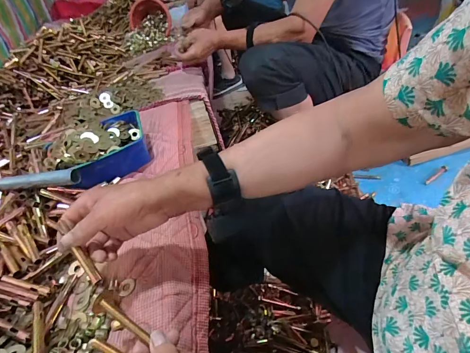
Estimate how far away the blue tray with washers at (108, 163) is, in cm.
60.0
